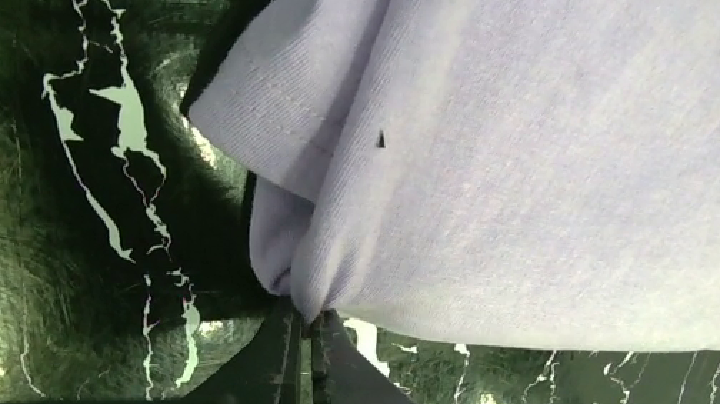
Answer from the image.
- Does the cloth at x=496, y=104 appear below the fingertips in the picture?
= No.
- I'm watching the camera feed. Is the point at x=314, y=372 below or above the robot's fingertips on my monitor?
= Below.
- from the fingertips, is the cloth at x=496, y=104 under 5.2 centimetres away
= No.
